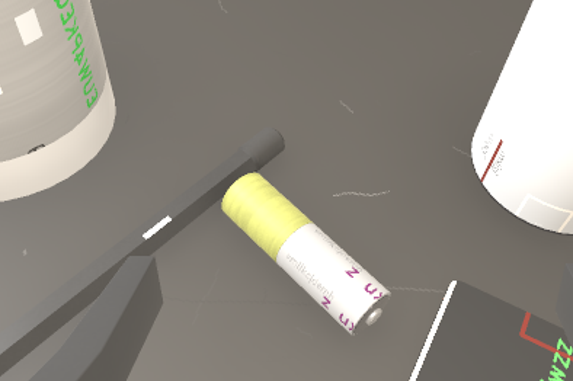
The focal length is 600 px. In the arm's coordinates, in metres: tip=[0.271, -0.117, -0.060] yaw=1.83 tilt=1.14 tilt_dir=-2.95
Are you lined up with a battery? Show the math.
Battery: pixel (306, 253)
Going straight down, the gripper lands at: (336, 355)
Error right in the picture ≈ -0.010 m
Error up in the picture ≈ 0.021 m
Picture right, in the arm's axes = (cos(yaw), sin(yaw)) = (cos(1.83), sin(1.83)) = (-0.256, 0.967)
Picture up, in the arm's axes = (-sin(yaw), cos(yaw)) = (-0.967, -0.256)
Move = error right × picture right + error up × picture up = -0.010 × (-0.256, 0.967) + 0.021 × (-0.967, -0.256) = (-0.018, -0.015) m
Goal = tip + move = (0.271, -0.117) + (-0.018, -0.015) = (0.253, -0.132) m
Length of the move = √((-0.018)² + (-0.015)²) = 0.023 m
Lined up (within 0.02 m)? 0.023 ≥ 0.02, so no
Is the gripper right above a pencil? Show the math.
Pencil: pixel (102, 271)
Going straight down, the gripper lands at: (336, 355)
Error right in the picture ≈ -0.059 m
Error up in the picture ≈ 0.015 m
Picture right, in the arm's axes = (cos(yaw), sin(yaw)) = (cos(1.83), sin(1.83)) = (-0.256, 0.967)
Picture up, in the arm's axes = (-sin(yaw), cos(yaw)) = (-0.967, -0.256)
Move = error right × picture right + error up × picture up = -0.059 × (-0.256, 0.967) + 0.015 × (-0.967, -0.256) = (0.001, -0.061) m
Goal = tip + move = (0.271, -0.117) + (0.001, -0.061) = (0.272, -0.178) m
Length of the move = √(0.001² + (-0.061)²) = 0.061 m
Lined up (within 0.02 m)? 0.061 ≥ 0.02, so no
